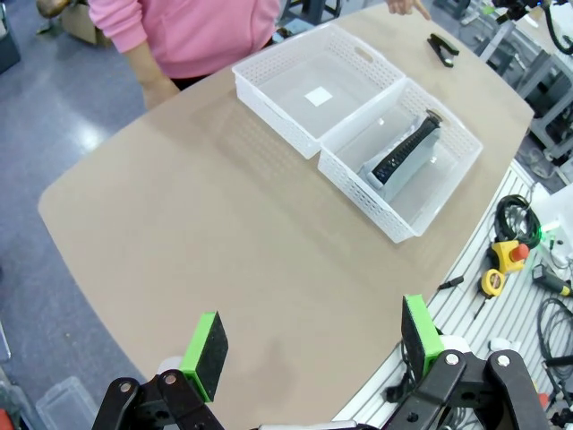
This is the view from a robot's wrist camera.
How far into the scene is pixel column 493, row 180, counting from the camera?

25.2 in

Could you estimate how far the small white label seen at column 319, row 97 is from the camera?

24.9 in

How far away does pixel column 172, row 398 sit from the point where this was shot?

3.2 in

I'd like the distance from the camera to pixel column 108, row 227.

18.4 in

Distance from camera to pixel column 72, row 37: does it exceed 120 in?

no

